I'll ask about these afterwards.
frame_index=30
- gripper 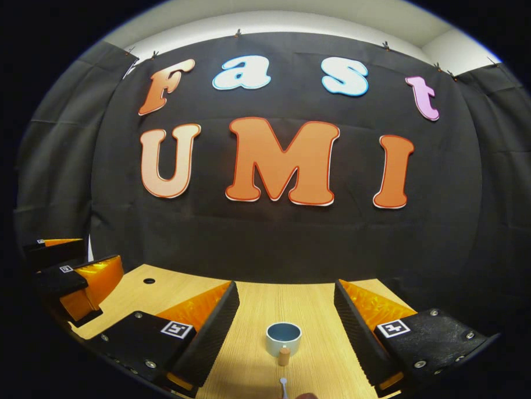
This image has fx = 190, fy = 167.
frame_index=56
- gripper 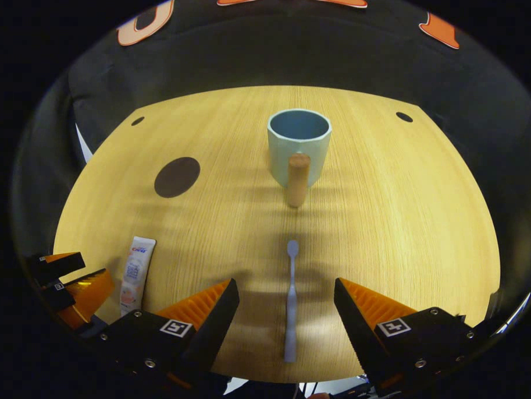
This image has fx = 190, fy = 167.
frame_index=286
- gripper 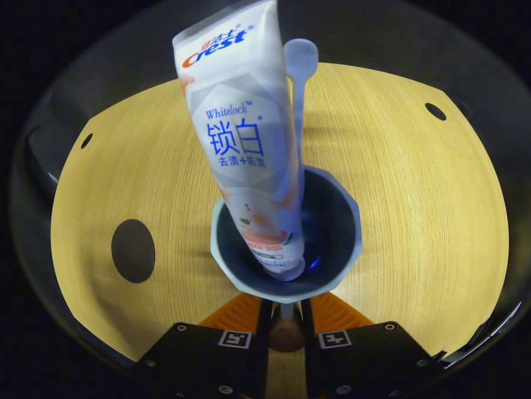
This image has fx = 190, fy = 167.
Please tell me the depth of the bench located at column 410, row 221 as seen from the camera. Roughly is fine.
~6 inches
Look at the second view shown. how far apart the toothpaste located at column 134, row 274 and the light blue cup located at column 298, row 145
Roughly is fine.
~11 inches
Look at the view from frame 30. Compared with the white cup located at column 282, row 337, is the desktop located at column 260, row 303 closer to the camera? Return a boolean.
False
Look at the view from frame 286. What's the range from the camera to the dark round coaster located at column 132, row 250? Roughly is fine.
~7 inches
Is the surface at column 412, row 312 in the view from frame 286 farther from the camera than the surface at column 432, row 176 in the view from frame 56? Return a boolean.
False
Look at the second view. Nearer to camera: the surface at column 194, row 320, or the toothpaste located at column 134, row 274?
The surface at column 194, row 320
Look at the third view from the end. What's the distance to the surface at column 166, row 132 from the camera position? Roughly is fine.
~24 inches
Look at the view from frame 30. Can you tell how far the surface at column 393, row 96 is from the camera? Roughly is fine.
~20 inches
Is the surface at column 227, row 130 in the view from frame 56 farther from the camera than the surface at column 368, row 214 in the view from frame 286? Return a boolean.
True
